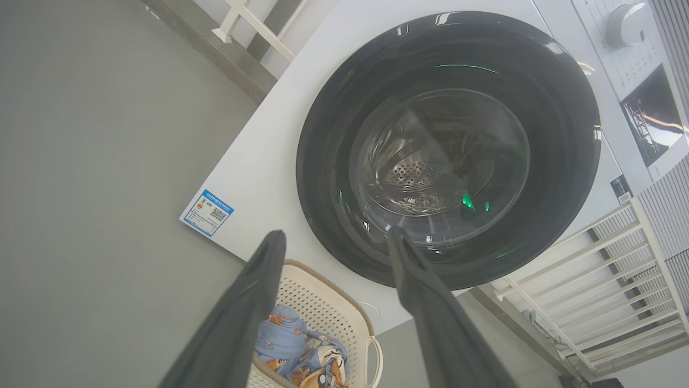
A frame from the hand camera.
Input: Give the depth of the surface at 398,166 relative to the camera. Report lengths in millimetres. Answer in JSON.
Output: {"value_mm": 510}
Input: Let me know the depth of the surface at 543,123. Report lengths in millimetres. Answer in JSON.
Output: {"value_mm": 379}
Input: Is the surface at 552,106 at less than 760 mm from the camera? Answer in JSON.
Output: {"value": true}
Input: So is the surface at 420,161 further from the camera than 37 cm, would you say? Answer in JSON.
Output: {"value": true}
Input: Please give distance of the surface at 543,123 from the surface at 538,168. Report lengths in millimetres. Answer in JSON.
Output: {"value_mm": 78}
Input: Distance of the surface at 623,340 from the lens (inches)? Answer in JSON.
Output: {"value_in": 82.9}
